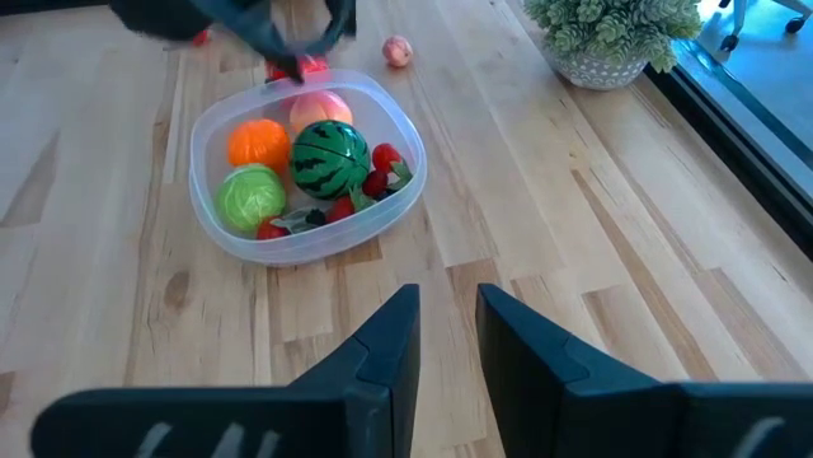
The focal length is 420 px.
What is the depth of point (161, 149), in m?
0.384
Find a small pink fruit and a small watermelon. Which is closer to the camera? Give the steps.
Small pink fruit: pixel (396, 50), depth ~ 44.0 cm
Small watermelon: pixel (332, 152), depth ~ 29.4 cm
Compare the depths: 29.4 < 44.0
Closer to the camera: small watermelon
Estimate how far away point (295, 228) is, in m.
0.293
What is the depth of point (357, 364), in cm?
6.5
